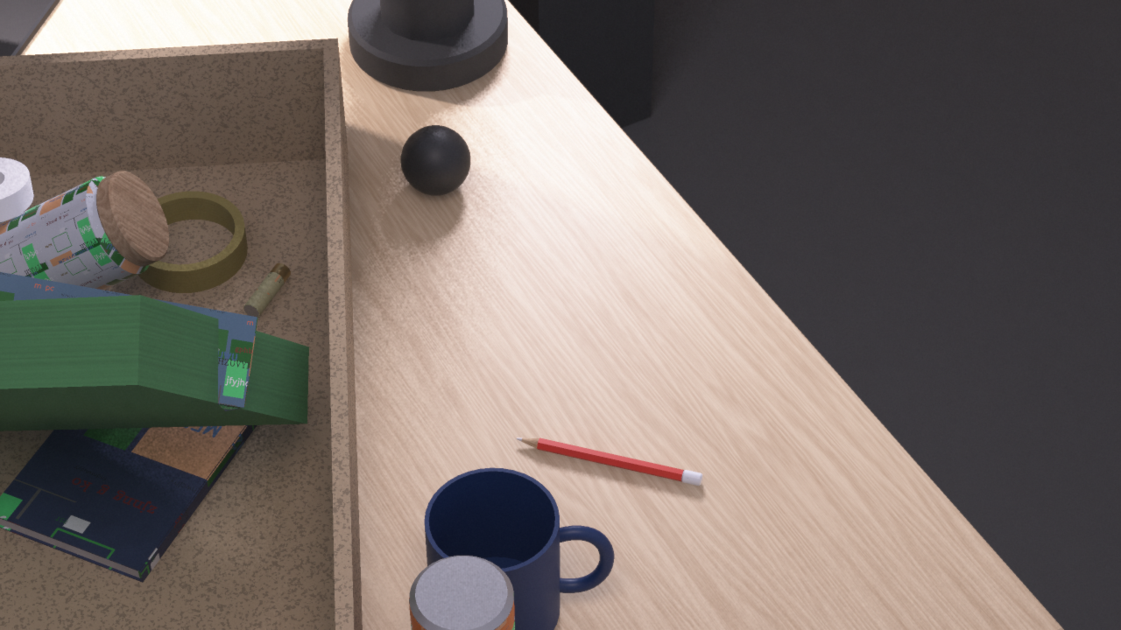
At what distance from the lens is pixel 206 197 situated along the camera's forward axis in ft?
6.117

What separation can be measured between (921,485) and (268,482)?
0.471m

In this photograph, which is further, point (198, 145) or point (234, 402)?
point (198, 145)

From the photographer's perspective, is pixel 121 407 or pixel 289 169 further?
pixel 289 169

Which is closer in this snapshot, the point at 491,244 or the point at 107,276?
the point at 107,276

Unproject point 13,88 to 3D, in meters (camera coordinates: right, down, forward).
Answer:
(-0.432, -0.179, 1.851)

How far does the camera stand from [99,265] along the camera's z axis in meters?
1.715

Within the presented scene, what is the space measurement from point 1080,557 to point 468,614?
4.466 feet

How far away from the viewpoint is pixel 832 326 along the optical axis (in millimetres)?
2908

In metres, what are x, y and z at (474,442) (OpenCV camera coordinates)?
(-0.063, 0.094, 1.720)

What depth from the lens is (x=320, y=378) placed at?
176.0 cm

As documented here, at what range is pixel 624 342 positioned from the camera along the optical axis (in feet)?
5.873

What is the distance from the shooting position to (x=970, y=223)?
9.963ft

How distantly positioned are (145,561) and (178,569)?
0.96 inches

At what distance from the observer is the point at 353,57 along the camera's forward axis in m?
2.019

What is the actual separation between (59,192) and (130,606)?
17.08 inches

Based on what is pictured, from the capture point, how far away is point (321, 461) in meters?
1.703
